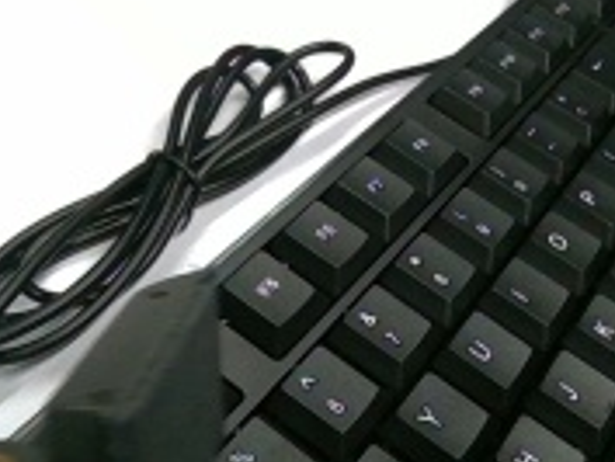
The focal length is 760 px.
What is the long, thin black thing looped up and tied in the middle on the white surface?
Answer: It is a bundled cable.
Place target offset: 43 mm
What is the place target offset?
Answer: The place target offset is 43 mm.
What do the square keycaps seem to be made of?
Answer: Black plastic
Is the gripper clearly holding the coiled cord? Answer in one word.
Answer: No
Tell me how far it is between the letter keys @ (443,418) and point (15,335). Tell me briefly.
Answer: About 8.4 cm, straight-line.
